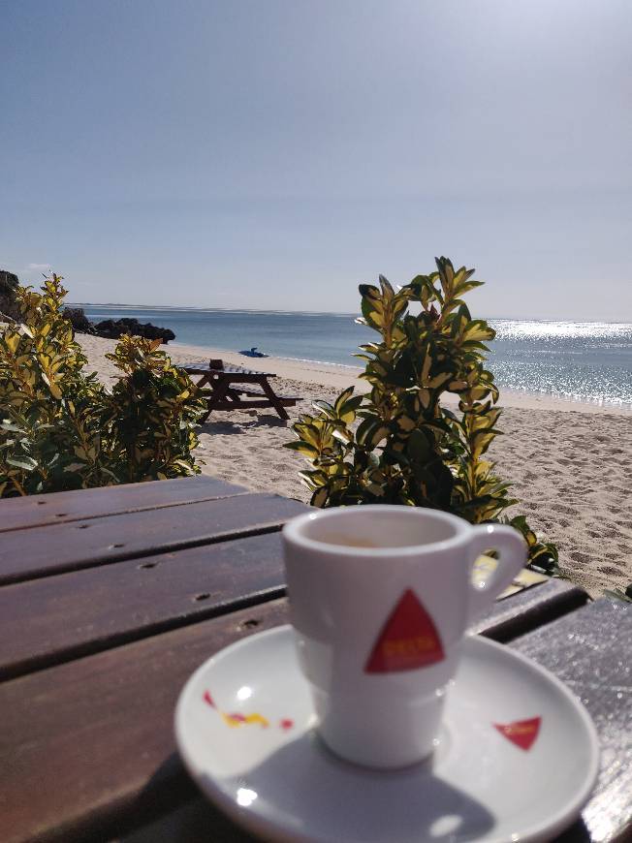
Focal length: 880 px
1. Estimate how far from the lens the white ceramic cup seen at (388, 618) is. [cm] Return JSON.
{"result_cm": 25.2}
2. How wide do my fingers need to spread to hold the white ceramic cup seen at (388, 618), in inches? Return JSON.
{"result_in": 2.0}
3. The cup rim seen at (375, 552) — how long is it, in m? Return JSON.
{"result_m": 0.057}
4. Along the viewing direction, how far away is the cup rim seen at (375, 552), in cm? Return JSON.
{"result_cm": 24.9}
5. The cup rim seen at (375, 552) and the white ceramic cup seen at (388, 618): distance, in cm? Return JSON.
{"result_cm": 2.0}
